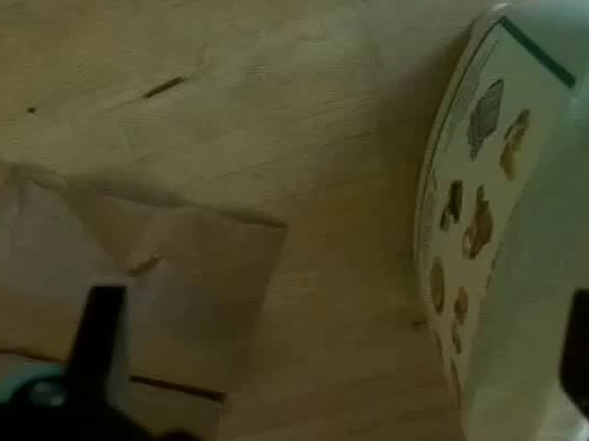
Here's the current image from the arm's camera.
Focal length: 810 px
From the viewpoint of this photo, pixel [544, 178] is 29.0 centimetres away.
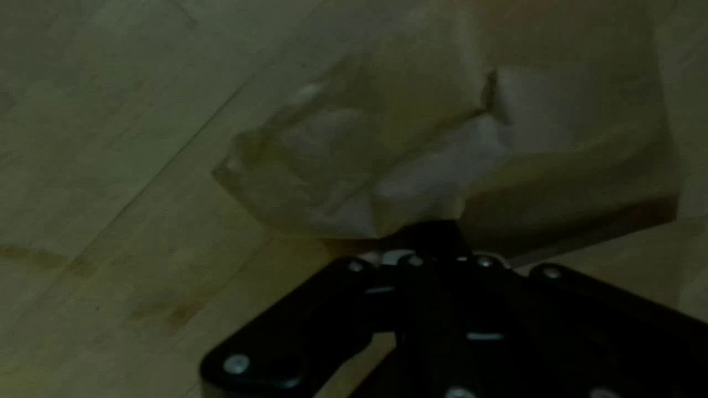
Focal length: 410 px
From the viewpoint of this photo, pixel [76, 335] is 16.2 centimetres away.
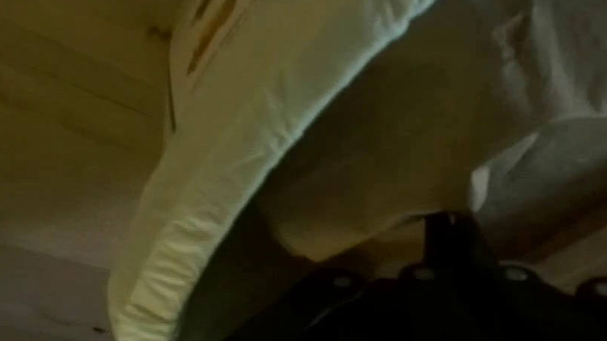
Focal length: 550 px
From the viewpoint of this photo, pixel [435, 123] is 15.1 centimetres away.
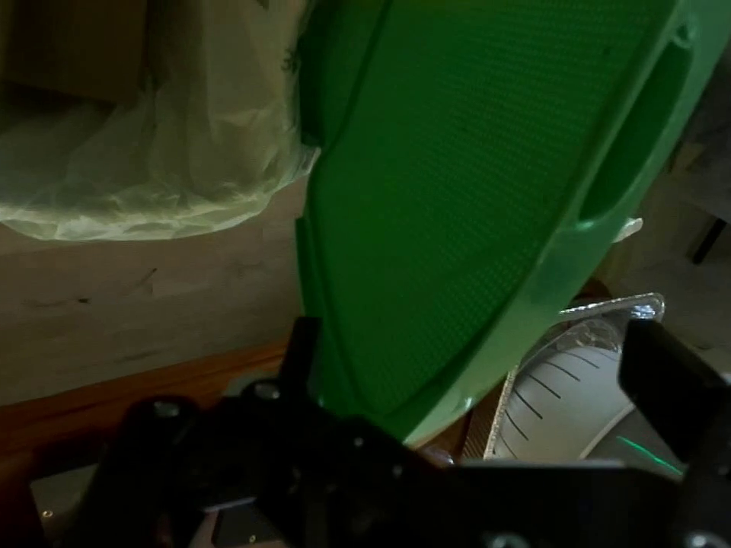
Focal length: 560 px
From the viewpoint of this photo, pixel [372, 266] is 24.6 centimetres away.
